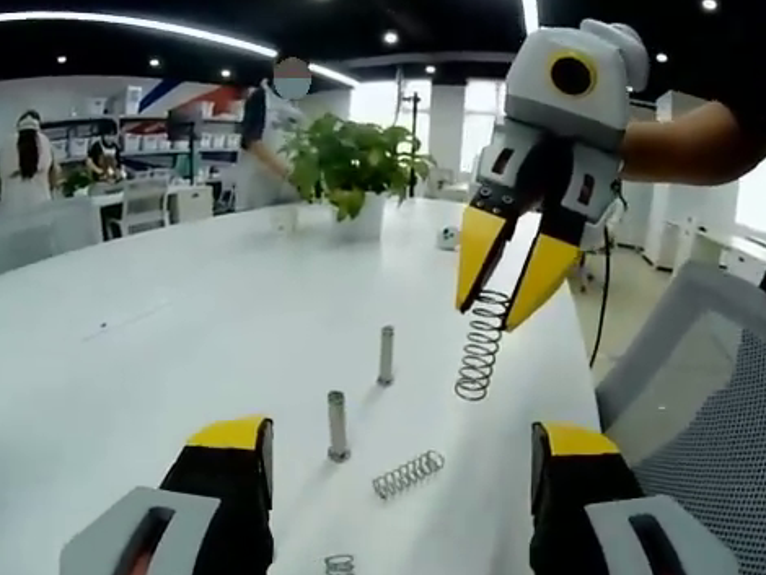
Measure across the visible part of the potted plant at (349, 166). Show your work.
Actual size ≈ 24.7 cm
Edge pixels: (320, 199), (386, 127)
Size in pixels = √((386 - 320)² + (199 - 127)²) = 98 px
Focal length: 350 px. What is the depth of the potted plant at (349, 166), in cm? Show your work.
Distance = focal length · actual size / size in pixels = 350 · 24.7 / 98 = 88.2 cm
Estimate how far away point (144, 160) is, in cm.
354.4
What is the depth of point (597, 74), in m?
0.14
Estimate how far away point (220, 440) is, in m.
0.08
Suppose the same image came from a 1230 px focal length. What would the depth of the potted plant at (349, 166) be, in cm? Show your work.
Distance = focal length · actual size / size in pixels = 1230 · 24.7 / 98 = 310.0 cm
